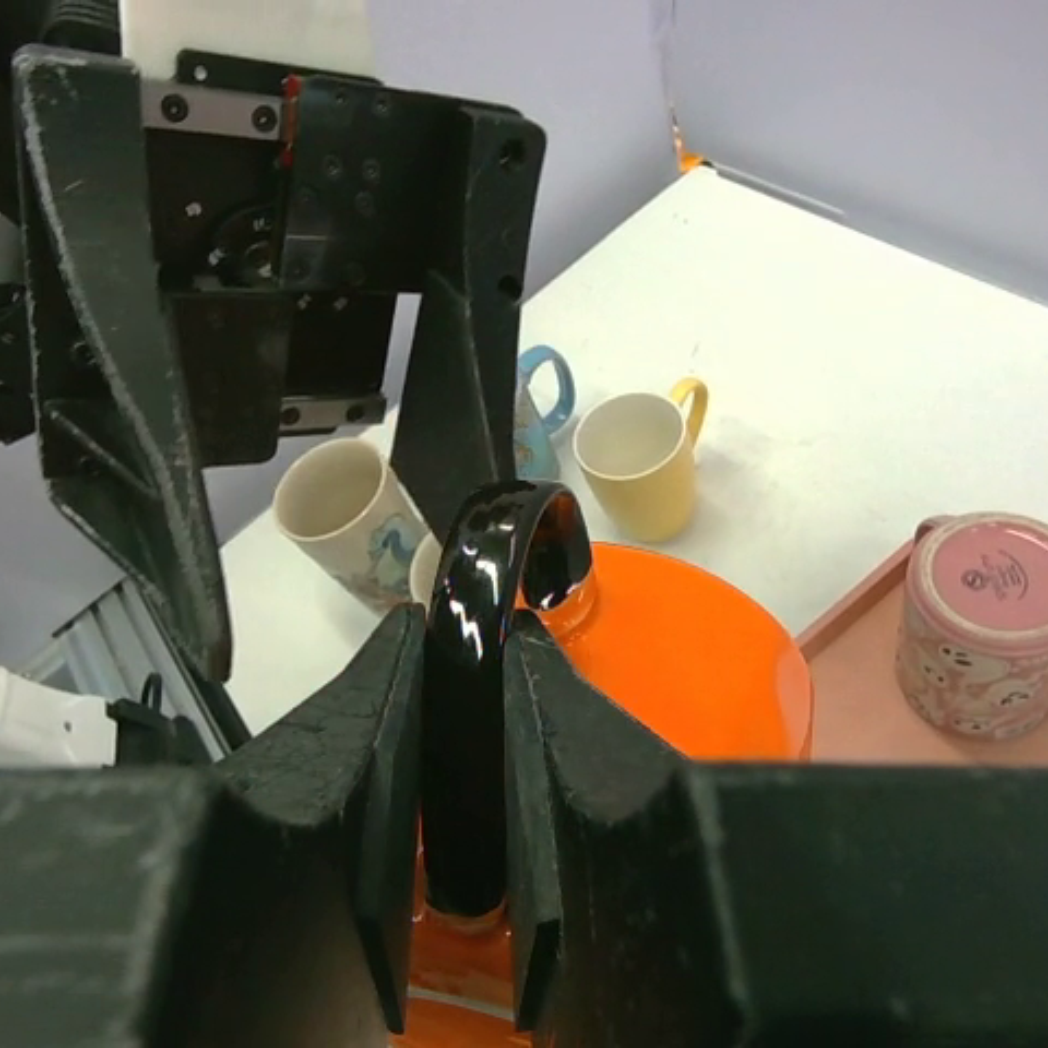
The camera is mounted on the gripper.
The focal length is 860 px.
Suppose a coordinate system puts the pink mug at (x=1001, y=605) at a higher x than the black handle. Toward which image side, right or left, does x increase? right
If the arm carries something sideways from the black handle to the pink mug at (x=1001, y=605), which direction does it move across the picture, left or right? right
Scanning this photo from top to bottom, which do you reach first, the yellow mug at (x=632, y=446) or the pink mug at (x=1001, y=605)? the yellow mug
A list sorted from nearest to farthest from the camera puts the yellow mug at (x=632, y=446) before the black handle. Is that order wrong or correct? wrong
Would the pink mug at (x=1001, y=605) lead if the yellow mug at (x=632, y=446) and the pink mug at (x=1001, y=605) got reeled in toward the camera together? yes
